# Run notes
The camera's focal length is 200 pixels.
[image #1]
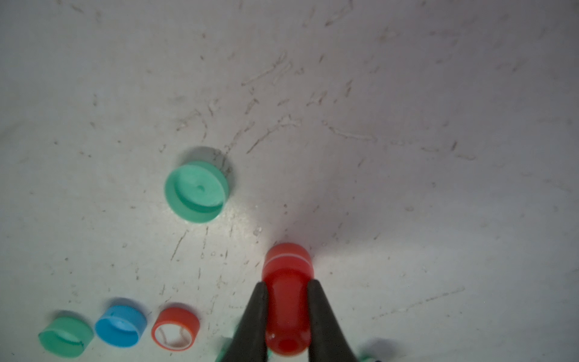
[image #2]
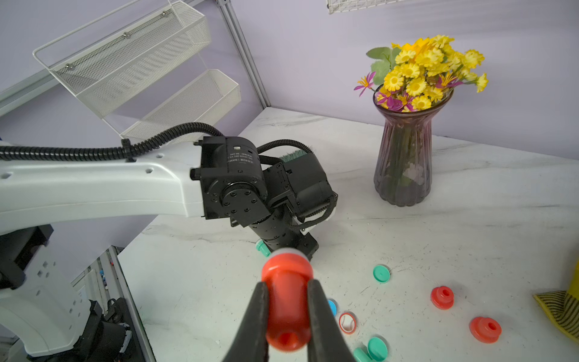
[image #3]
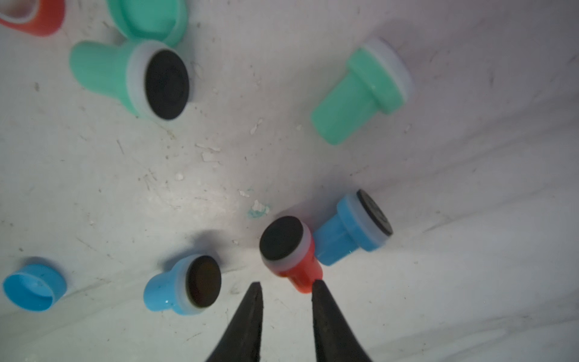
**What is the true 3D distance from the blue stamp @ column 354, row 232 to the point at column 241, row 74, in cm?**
It's about 8.1 cm.

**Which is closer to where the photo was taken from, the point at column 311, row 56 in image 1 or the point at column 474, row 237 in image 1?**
The point at column 311, row 56 in image 1 is nearer.

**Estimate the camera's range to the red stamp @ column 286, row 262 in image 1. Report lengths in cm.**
9.5 cm or so.

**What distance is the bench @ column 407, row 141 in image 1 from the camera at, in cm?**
The bench @ column 407, row 141 in image 1 sits about 8.7 cm away.

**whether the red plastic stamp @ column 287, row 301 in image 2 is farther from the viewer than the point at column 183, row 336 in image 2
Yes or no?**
No.

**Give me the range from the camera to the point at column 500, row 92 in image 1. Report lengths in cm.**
8.0 cm from the camera.

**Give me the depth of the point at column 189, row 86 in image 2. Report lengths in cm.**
Close to 63.7 cm.

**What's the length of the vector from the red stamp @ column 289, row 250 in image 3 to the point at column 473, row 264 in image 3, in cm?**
~12.0 cm

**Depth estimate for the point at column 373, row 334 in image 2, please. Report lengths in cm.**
Close to 30.8 cm.

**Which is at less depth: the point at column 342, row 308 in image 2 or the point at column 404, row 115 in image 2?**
I'd say the point at column 404, row 115 in image 2.

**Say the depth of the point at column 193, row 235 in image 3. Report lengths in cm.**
Maybe 11.4 cm.

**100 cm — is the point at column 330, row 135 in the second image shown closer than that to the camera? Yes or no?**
Yes.

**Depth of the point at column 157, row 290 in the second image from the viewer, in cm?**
It's 48.4 cm away.

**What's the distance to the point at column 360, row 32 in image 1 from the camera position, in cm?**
Around 7.3 cm.

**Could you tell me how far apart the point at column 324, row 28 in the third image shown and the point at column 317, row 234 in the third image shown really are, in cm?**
That's roughly 8.7 cm.

